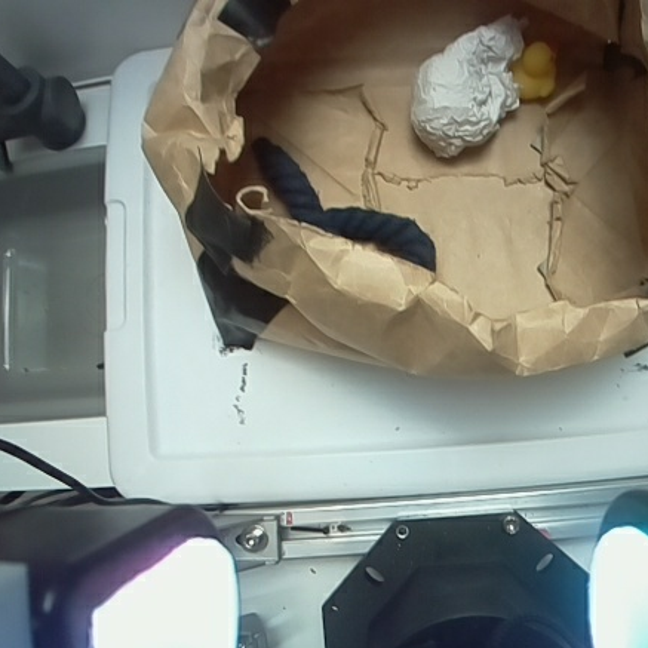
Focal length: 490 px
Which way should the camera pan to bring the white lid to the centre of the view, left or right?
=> Right
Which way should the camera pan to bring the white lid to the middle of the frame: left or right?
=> Right
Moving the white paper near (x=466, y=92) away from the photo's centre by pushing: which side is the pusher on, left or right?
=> Left
